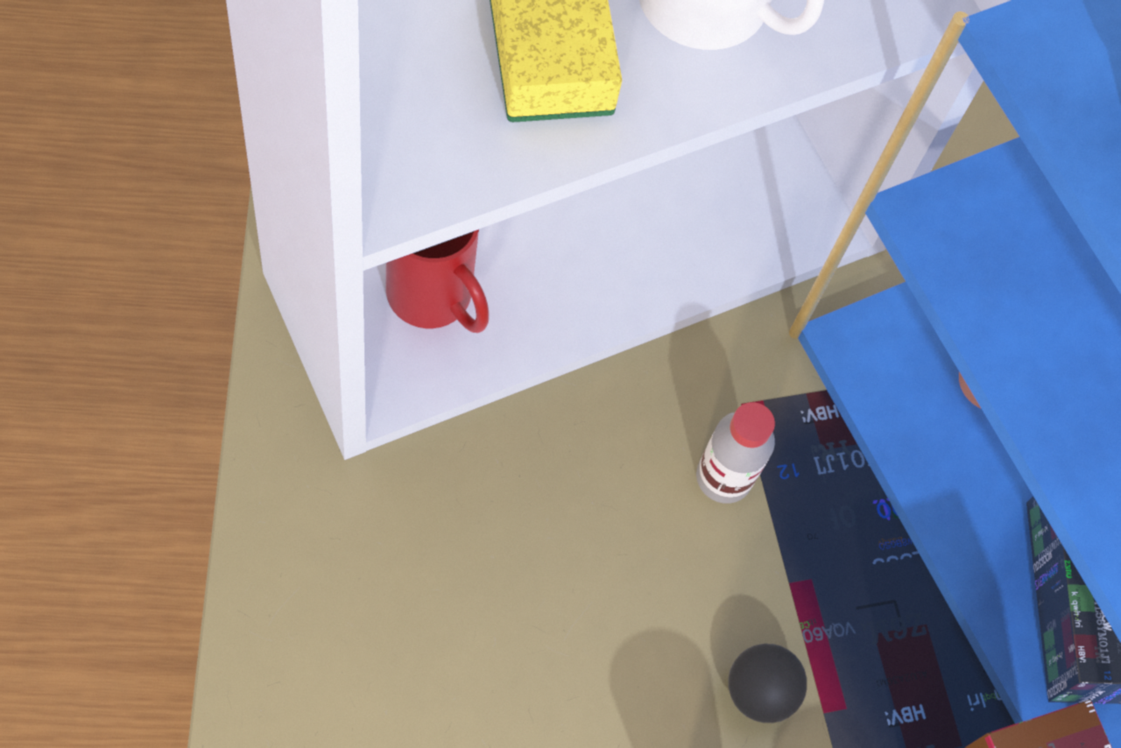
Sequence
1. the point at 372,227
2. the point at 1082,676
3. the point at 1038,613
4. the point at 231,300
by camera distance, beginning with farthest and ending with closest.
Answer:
the point at 231,300 → the point at 1038,613 → the point at 1082,676 → the point at 372,227

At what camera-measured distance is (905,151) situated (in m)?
1.30

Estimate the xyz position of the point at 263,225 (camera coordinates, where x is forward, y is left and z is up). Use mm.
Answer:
(1263, 216, 108)

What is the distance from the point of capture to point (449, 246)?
1351 millimetres

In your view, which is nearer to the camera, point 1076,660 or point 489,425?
point 1076,660

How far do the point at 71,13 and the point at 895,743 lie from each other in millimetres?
1787

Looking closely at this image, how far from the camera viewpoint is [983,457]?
1.35 m

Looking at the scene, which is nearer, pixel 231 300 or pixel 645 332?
pixel 645 332

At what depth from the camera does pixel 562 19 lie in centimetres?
105.9

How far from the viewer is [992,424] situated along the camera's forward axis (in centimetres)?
114.4

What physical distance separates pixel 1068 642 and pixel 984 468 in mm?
162

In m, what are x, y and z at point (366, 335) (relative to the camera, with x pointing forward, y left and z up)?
(1.340, 0.150, 0.029)

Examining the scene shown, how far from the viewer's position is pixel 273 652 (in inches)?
49.34

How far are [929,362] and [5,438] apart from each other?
1.37 metres

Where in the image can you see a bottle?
(736,453)

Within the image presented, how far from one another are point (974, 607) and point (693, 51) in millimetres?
485

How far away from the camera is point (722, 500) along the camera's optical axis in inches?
52.27

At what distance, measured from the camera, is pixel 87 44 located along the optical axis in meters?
2.53
